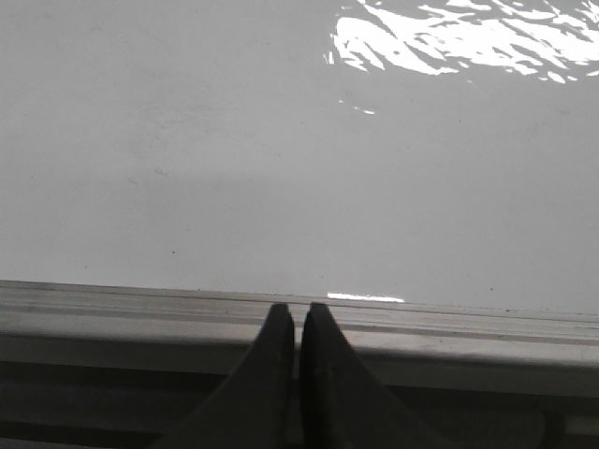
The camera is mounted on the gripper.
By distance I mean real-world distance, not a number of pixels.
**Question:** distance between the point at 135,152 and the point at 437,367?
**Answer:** ~14.7 cm

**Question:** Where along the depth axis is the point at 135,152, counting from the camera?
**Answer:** ~19.1 cm

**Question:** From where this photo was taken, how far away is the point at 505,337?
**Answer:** ~17.8 cm

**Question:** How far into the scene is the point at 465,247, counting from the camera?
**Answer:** ~18.3 cm

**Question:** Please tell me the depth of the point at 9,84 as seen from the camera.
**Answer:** ~19.5 cm

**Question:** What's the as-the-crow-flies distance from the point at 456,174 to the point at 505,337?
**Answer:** ~6.5 cm

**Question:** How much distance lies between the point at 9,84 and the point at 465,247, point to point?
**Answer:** ~19.9 cm

